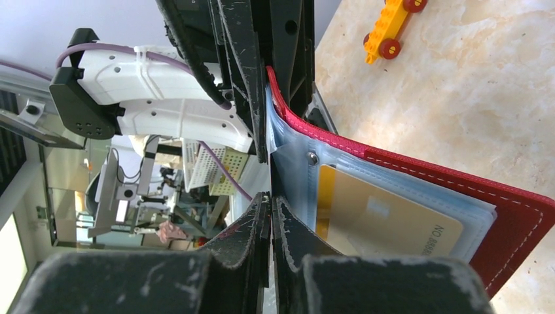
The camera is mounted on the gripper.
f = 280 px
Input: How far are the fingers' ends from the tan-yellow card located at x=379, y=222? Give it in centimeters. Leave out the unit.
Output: 5.8
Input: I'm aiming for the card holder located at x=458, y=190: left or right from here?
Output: right
